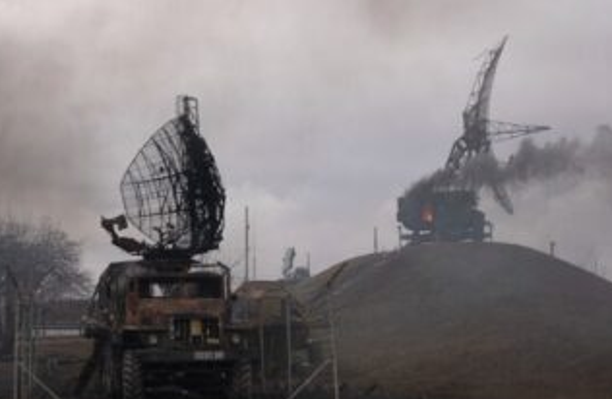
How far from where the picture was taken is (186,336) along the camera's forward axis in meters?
19.4

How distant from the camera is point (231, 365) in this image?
64.1ft

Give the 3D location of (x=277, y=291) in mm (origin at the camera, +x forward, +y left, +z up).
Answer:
(33126, 1008, -3265)

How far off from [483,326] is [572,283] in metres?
17.8

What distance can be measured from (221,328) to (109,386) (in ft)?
10.5

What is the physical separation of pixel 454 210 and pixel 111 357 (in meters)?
50.3

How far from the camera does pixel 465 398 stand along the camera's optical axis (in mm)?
21932

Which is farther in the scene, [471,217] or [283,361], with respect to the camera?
[471,217]

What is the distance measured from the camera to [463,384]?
25.2m

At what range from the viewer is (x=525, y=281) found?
5424 centimetres

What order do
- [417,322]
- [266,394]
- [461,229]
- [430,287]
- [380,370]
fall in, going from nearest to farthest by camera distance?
1. [266,394]
2. [380,370]
3. [417,322]
4. [430,287]
5. [461,229]

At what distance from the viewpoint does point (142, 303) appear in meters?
19.5

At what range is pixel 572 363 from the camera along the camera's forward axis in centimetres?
2782

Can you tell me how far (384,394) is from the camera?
23148mm

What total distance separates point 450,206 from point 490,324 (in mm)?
28793

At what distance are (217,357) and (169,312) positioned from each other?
1.46m

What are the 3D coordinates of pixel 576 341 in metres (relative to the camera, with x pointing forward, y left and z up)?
(32.84, -8.94, -4.81)

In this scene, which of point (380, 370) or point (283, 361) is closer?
point (283, 361)

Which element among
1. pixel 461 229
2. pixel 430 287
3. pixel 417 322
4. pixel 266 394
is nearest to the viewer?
pixel 266 394

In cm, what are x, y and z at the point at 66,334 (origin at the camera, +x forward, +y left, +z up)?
(7423, 1949, -1104)

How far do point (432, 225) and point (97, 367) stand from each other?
48.0 metres

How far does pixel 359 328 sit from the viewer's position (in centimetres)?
4738

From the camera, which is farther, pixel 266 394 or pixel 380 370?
pixel 380 370
